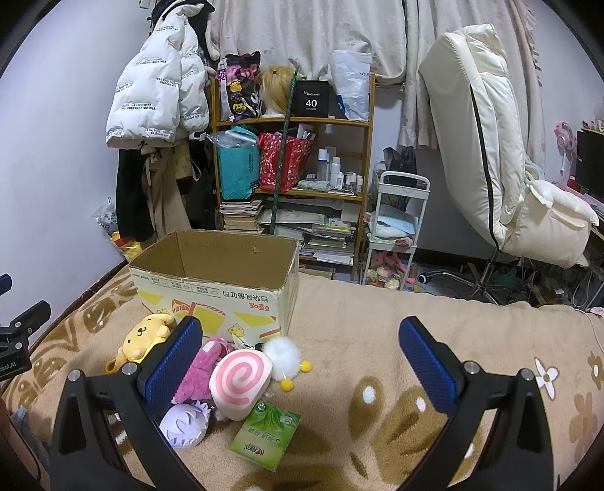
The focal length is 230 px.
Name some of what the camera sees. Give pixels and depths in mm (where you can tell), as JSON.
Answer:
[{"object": "pink swirl cushion", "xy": [240, 383], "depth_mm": 204}, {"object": "blanket", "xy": [378, 378], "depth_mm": 273}, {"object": "black box", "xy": [312, 99], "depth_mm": 804}, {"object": "open cardboard box", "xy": [215, 281]}]

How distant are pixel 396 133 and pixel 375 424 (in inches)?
47.84

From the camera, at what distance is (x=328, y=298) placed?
425 mm

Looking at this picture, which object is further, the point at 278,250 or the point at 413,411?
the point at 278,250

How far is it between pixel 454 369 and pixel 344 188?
102.3 centimetres

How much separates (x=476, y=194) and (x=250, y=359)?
75.8 centimetres

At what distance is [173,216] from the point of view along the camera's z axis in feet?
3.35

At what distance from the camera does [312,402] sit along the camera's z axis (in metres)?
0.24

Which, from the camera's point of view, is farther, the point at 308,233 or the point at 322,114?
the point at 308,233

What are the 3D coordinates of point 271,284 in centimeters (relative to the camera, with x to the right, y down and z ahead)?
(-5.4, 6.3, 42.5)

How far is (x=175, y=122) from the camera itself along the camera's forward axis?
26.76 inches

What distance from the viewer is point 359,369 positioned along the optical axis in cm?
28.8

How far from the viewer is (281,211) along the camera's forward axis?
3.606 feet

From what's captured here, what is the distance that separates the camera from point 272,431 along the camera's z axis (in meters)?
0.19

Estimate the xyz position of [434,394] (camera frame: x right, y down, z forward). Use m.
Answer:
(0.050, 0.053, 0.064)

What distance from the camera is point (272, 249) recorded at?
15.53 inches

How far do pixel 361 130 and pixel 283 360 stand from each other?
1121mm

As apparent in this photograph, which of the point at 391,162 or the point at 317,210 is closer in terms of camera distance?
the point at 391,162
